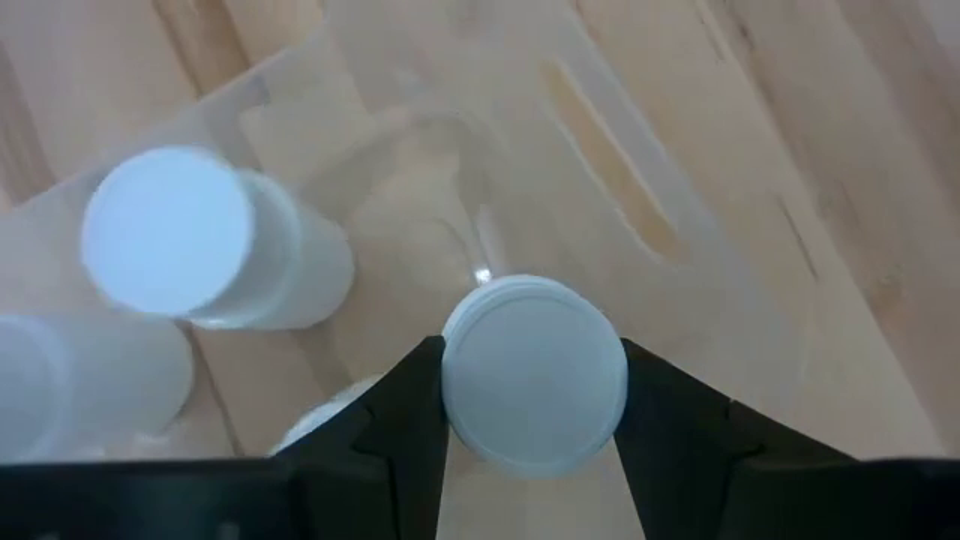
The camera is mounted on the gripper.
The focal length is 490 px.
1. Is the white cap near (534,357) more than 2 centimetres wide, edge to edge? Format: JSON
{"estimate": true}
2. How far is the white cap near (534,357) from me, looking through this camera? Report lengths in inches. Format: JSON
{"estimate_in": 3.6}
